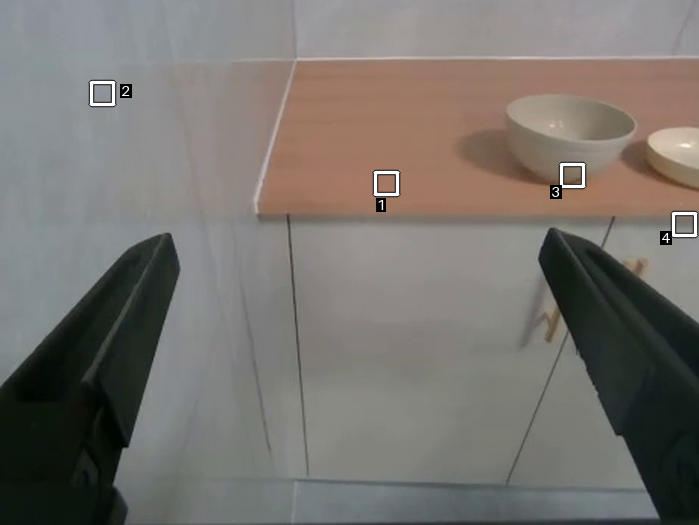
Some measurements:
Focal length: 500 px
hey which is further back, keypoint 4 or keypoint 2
keypoint 4

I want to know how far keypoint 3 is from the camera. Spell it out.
fifty-seven centimetres

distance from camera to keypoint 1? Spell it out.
fifty-seven centimetres

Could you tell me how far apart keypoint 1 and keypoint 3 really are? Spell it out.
twenty-one centimetres

